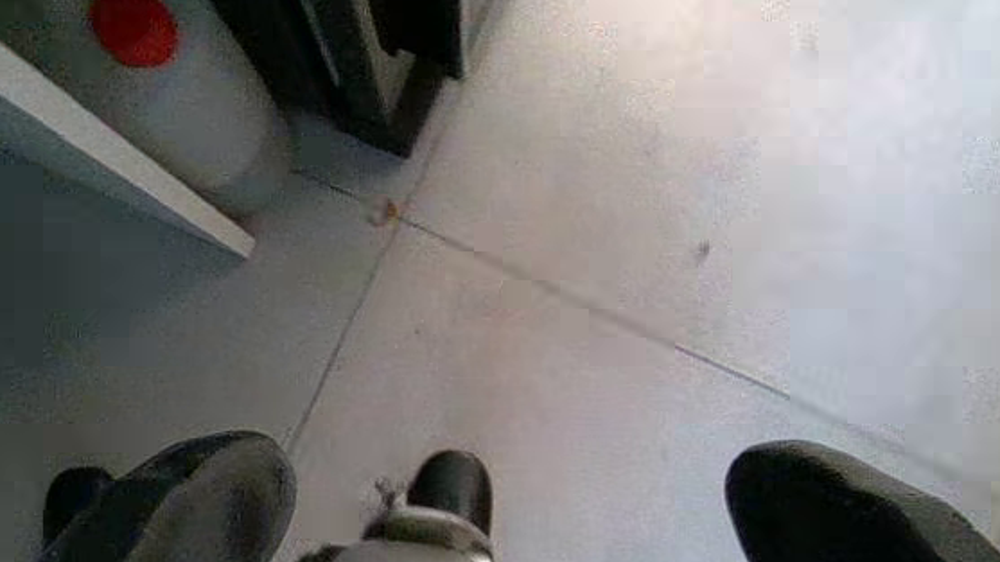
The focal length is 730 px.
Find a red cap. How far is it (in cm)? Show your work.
Location: (133, 24)
Endpoints: (101, 42), (167, 9)
Size in pixels = sqrt((167 - 101)**2 + (42 - 9)**2) = 74 px
Real size ~ 3.9 cm
Distance = focal length * real size / size in pixels = 730 * 3.9 / 74 = 38.5 cm
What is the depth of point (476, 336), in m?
0.620
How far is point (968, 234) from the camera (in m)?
0.601
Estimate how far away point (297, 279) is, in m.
0.621
